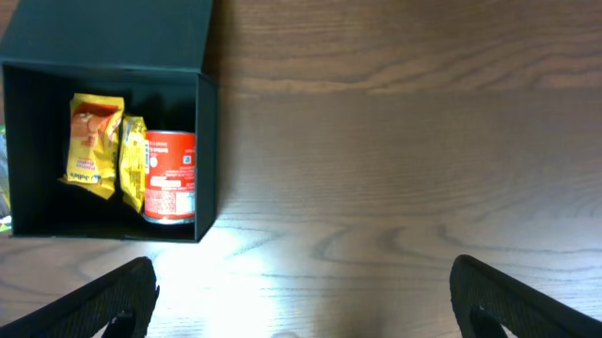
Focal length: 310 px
End to end, the red can spans about 102 millimeters.
The red can measures 52 millimeters across.
Given the box and the yellow cracker packet located at (133, 158), the farther one from the lens is the yellow cracker packet.
